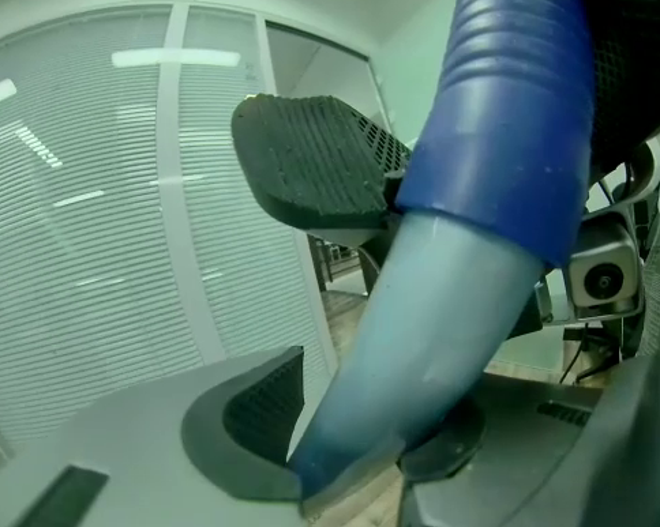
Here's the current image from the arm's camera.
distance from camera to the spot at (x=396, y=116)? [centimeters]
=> Roughly 127.7 centimeters from the viewpoint.
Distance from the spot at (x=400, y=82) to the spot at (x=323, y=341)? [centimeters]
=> roughly 179.1 centimeters
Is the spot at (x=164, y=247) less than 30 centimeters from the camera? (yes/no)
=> No.
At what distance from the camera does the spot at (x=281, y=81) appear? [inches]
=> It's 100.9 inches away.
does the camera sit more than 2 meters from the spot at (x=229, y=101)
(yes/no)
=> No.
